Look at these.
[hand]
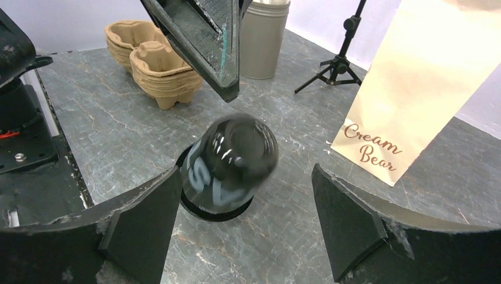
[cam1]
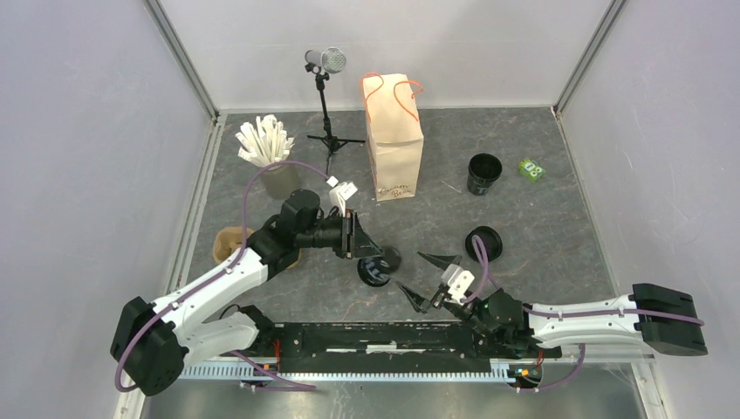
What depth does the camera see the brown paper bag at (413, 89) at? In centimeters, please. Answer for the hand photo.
Measured from the camera, the brown paper bag at (413, 89) is 30.9 cm away.
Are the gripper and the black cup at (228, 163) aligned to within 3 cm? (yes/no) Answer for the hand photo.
no
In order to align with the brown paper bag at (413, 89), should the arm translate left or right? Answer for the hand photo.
To reach the brown paper bag at (413, 89), the hand has to go right.
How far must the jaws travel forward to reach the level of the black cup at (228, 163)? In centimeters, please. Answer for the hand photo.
Moving straight along its axis, the tool tip reaches the level of the black cup at (228, 163) after 3.6 cm.
